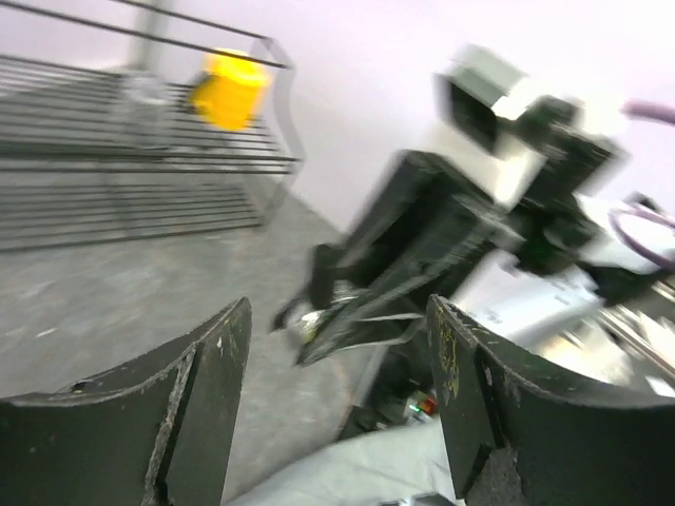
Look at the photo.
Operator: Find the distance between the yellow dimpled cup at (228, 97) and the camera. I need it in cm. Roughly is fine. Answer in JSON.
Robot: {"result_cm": 58}
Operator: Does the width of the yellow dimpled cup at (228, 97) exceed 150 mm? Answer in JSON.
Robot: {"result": false}
